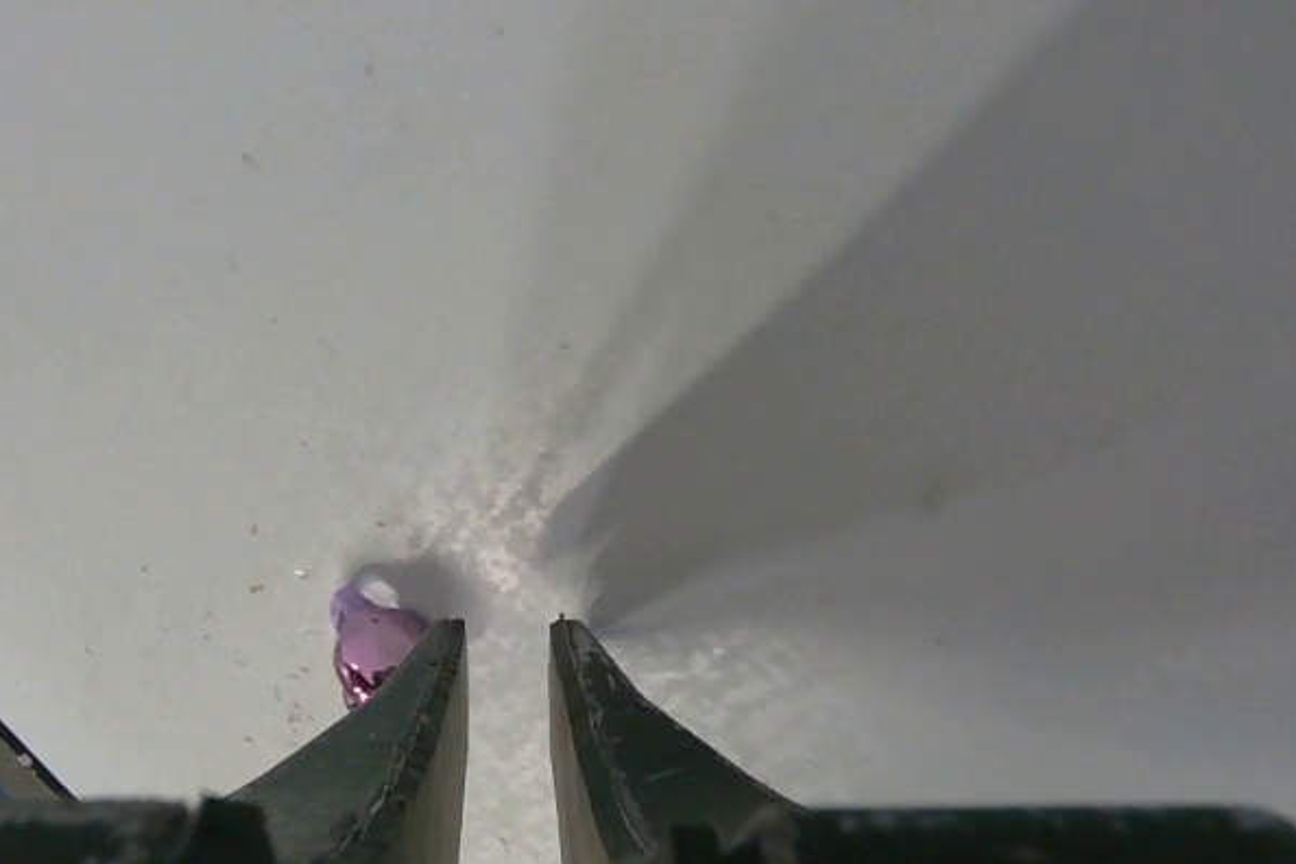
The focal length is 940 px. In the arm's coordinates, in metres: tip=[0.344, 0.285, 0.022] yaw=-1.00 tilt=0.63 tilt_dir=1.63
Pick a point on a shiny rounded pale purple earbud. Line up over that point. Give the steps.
Shiny rounded pale purple earbud: at (378, 631)
Where the gripper would land: (536, 606)
Error right in the image ≈ -0.035 m
Error up in the image ≈ -0.021 m
Image right, in the arm's axes = (cos(yaw), sin(yaw)) = (cos(-1.00), sin(-1.00)) = (0.540, -0.841)
Image up, in the arm's axes = (-sin(yaw), cos(yaw)) = (0.841, 0.540)
Move = error right * image right + error up * image up = -0.035 * (0.540, -0.841) + (-0.021) * (0.841, 0.540) = (-0.037, 0.018) m
Target = tip + move = (0.344, 0.285) + (-0.037, 0.018) = (0.307, 0.303) m
Distance to move = sqrt((-0.037)^2 + 0.018^2) = 0.041 m
Already lined up (within 0.02 m)? 0.041 >= 0.02, so no
